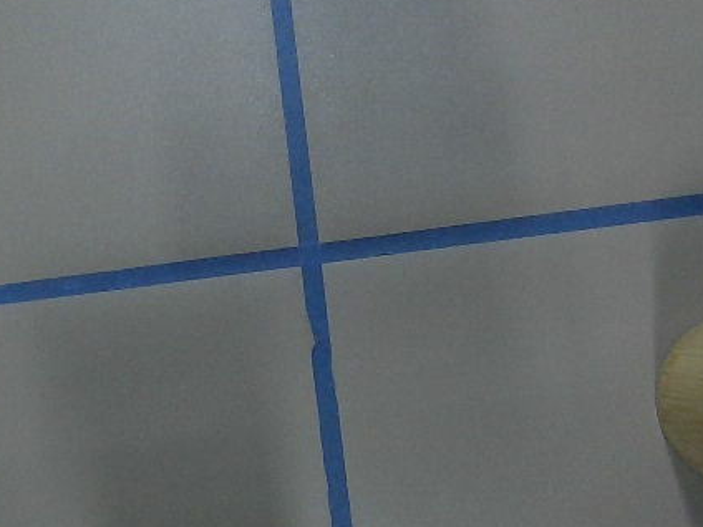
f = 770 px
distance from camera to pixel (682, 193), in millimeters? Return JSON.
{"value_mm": 376}
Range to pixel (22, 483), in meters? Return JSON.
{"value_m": 0.367}
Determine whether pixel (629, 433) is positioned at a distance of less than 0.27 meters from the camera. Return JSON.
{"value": false}
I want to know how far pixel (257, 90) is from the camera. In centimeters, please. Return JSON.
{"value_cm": 38.2}
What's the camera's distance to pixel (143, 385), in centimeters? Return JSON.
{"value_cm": 37.1}
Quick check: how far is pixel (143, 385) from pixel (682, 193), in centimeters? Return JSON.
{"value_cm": 27.5}
